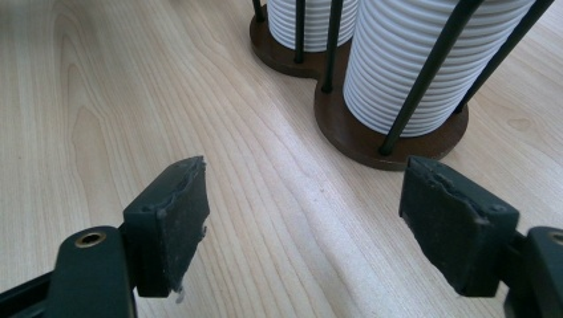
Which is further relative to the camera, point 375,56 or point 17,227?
point 17,227

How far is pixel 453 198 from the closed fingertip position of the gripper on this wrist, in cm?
5.3

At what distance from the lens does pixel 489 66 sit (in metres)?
0.160

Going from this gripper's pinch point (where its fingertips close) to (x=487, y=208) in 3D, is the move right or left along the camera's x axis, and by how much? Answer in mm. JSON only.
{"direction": "right", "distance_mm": 38}

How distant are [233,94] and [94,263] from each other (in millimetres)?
191

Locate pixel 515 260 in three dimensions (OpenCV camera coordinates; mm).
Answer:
(52, 23, 64)

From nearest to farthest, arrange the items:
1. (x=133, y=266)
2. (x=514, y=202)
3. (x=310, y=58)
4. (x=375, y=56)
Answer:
(x=133, y=266)
(x=375, y=56)
(x=514, y=202)
(x=310, y=58)

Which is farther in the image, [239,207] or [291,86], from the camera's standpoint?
[291,86]

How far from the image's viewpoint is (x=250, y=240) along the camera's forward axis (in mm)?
173

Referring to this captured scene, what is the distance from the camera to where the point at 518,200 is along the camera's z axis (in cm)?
17.7

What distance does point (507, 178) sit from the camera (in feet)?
0.608

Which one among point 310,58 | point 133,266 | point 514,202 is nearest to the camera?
point 133,266

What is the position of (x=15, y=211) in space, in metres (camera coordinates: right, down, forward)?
(-0.177, 0.035, 0.191)

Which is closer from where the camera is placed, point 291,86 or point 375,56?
point 375,56

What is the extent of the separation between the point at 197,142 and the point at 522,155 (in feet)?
0.739

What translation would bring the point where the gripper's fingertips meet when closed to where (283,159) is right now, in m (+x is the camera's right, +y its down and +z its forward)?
(-0.007, -0.006, 0.088)

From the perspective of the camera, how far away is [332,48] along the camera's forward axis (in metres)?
0.182

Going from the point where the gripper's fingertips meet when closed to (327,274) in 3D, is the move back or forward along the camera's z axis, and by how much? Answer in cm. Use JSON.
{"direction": "forward", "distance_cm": 4.9}

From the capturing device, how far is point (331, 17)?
16.6cm

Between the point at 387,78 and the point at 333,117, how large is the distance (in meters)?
0.053

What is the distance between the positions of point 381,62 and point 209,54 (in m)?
0.165

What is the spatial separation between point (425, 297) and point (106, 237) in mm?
157

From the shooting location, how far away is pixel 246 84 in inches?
9.37

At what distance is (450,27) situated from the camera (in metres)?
0.102

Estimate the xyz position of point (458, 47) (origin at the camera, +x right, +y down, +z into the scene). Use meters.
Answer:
(0.082, -0.051, 0.131)

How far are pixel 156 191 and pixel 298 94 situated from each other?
173 millimetres

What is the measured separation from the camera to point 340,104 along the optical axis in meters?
0.208
